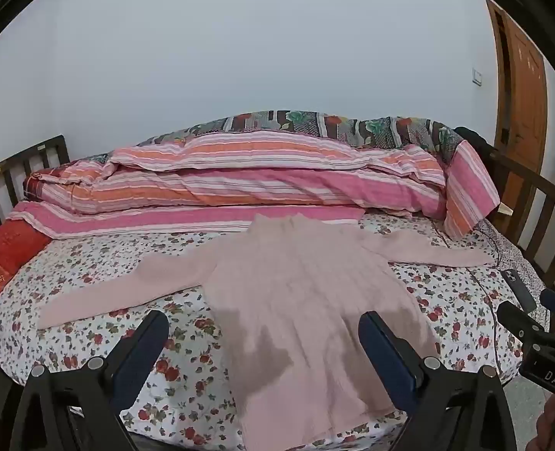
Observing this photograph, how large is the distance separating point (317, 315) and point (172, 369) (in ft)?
0.77

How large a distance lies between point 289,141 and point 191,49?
0.57m

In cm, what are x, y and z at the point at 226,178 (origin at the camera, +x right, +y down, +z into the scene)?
(-13.9, -13.0, 63.2)

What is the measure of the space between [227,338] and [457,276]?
51.0 cm

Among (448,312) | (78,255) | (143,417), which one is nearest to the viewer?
(143,417)

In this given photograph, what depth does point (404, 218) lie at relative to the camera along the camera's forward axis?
0.70 metres

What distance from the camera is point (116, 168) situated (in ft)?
2.08

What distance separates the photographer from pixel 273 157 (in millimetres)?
626

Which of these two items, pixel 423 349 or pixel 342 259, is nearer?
pixel 423 349

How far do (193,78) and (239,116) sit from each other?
0.27m

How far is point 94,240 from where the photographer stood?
0.54 meters

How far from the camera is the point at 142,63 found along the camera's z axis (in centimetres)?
70.5

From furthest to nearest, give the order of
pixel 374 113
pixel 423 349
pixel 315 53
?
pixel 374 113
pixel 315 53
pixel 423 349

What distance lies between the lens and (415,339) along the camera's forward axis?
0.30 m

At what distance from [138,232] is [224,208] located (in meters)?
0.26

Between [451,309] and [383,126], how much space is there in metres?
0.64

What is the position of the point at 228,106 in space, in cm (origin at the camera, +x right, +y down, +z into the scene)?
(-17.1, -44.3, 78.4)

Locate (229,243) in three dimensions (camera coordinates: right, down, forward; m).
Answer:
(-0.111, 0.041, 0.540)

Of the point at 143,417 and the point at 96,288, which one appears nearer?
the point at 143,417

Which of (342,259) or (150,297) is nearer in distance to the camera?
(150,297)

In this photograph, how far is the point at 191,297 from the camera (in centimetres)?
38.5

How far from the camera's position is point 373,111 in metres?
0.77

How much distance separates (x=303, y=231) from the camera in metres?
0.59
